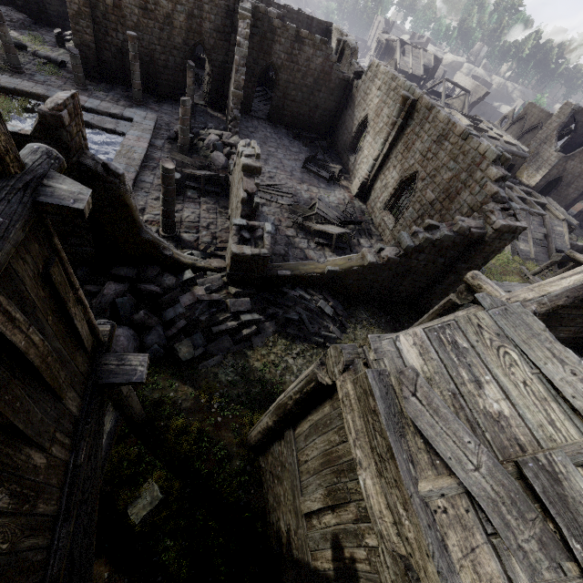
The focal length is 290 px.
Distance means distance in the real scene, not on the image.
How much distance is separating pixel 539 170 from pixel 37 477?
1882 inches

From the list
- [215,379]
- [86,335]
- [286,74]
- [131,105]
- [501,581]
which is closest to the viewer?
[501,581]

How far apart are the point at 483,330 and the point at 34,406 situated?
16.6 feet

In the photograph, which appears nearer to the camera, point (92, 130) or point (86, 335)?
point (86, 335)

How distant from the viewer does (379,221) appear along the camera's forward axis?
744 inches

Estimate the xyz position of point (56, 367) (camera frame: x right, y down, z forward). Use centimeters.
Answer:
(-227, 73, 281)

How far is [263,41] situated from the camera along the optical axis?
2138 cm

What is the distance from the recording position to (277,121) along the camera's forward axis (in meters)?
25.8

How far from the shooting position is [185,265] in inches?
420

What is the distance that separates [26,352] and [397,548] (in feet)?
13.1

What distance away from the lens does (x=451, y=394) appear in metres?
3.63

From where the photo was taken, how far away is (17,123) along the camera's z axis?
15.5 m

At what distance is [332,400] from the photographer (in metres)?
4.72

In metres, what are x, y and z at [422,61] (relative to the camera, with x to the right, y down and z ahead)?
(23.30, -41.01, 51.97)

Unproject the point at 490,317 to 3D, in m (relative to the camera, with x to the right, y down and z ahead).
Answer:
(2.80, 0.36, 4.09)

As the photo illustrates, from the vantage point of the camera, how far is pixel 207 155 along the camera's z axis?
18.4 meters

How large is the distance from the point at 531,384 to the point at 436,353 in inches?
41.1

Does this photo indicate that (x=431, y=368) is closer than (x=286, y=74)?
Yes

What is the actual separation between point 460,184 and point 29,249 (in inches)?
605

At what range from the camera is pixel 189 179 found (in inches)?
643

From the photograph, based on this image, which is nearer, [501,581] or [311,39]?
[501,581]

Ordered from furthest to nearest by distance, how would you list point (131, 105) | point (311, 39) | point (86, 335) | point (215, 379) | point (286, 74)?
point (286, 74)
point (311, 39)
point (131, 105)
point (215, 379)
point (86, 335)

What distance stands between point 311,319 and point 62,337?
9223 mm
